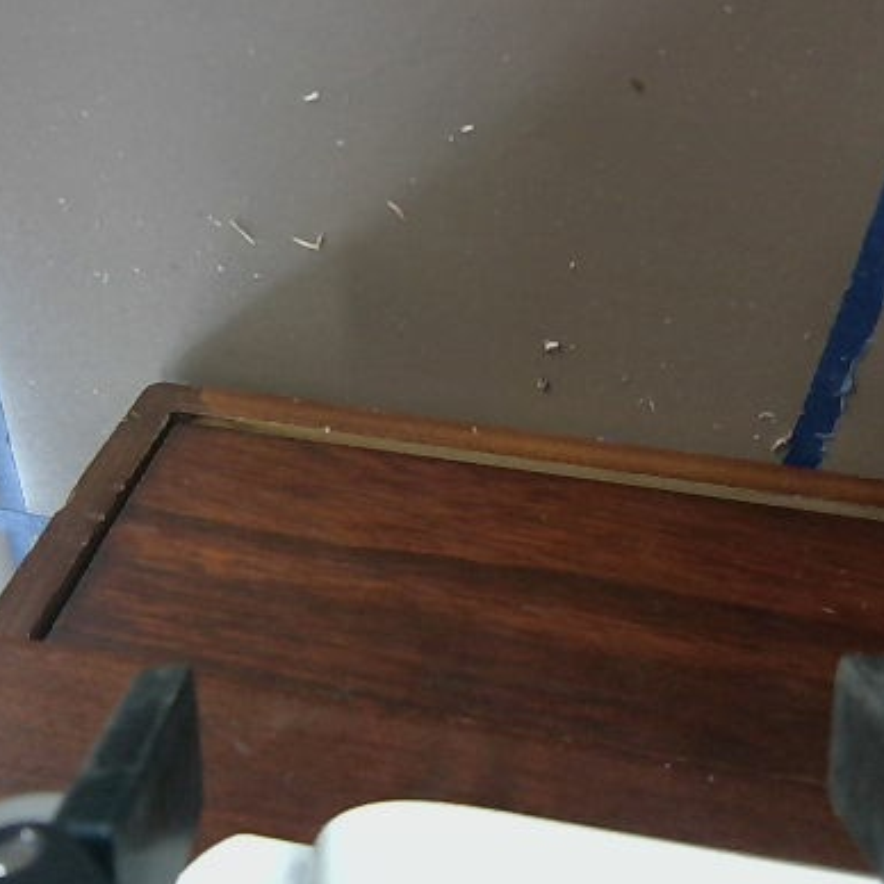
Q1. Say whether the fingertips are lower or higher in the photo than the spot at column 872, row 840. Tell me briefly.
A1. In the photo, the fingertips appear higher than the spot at column 872, row 840.

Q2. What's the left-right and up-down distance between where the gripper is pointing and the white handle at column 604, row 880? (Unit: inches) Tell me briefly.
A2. Shift 0.6 in to the right and 1.7 in down.

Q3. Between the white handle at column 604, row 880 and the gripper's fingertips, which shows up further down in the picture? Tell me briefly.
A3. In the picture, the white handle at column 604, row 880 appears further down.

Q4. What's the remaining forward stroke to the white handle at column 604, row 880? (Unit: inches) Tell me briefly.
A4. Roughly 0.4 in.

